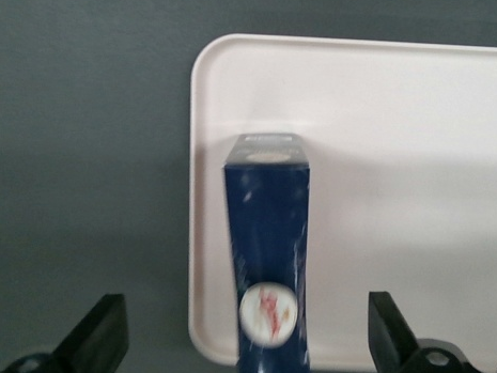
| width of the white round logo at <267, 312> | 2.4 cm |
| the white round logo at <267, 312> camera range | 17.1 cm |
